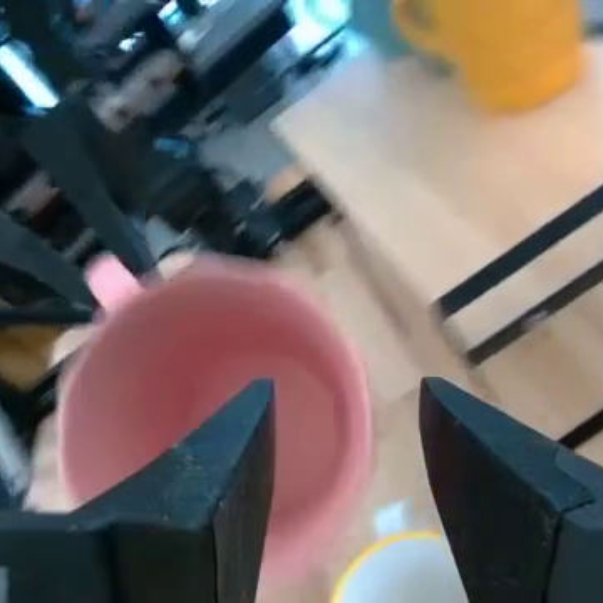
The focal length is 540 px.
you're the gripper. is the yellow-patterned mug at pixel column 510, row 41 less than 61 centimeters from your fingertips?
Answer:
yes
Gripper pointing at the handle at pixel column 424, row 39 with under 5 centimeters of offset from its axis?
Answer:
no
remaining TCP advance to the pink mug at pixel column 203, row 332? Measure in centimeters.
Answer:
about 6.7 centimeters
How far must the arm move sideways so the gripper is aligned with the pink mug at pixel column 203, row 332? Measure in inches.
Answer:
left 1.7 inches
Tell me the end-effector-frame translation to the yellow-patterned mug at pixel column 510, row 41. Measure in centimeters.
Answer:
right 10.8 centimeters; up 8.9 centimeters; forward 24.7 centimeters
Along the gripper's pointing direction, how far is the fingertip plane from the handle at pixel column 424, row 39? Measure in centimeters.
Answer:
about 31.0 centimeters
